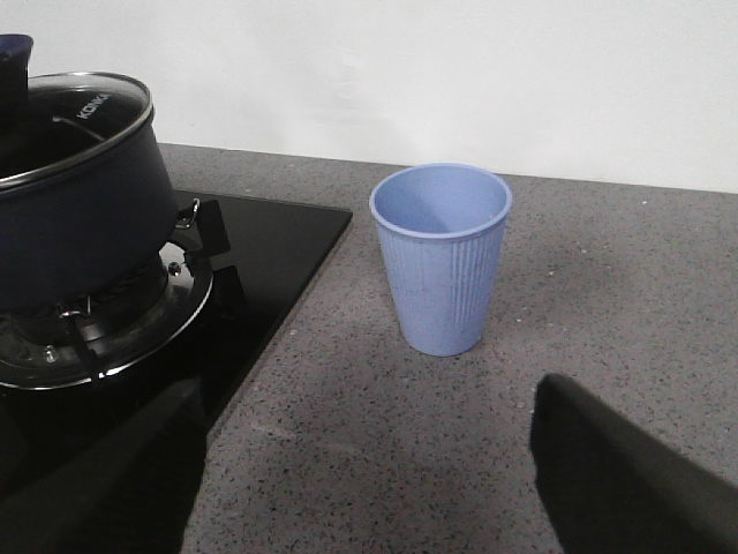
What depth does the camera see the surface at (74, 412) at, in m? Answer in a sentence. From the viewpoint of this photo, the surface at (74, 412) is 0.355 m away.
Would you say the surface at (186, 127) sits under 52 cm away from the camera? No
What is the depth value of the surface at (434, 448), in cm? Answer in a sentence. The surface at (434, 448) is at a depth of 32.1 cm.
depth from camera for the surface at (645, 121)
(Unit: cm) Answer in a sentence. Looking through the camera, the surface at (645, 121) is about 50.9 cm away.
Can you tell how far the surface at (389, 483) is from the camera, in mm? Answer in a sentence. In this image, the depth of the surface at (389, 483) is roughly 306 mm.
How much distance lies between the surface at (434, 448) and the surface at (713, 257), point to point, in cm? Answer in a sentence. The 3D distance between the surface at (434, 448) and the surface at (713, 257) comes to 27.5 cm.
